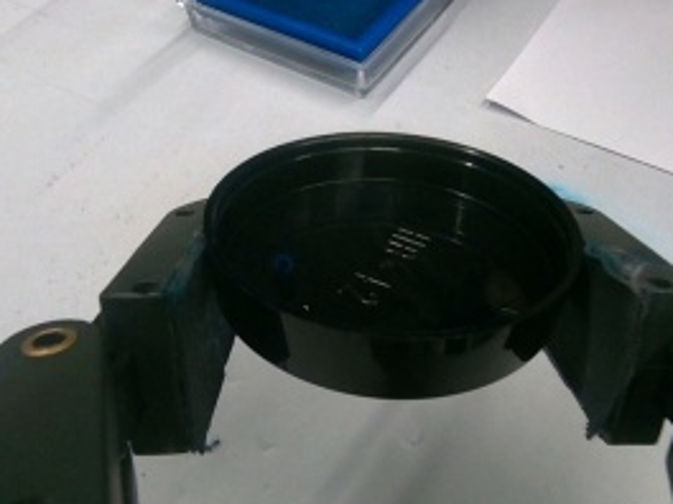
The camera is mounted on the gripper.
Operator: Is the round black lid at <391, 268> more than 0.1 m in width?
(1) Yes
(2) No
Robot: 2
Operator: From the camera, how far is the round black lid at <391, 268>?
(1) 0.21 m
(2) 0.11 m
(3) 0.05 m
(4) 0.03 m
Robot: 2
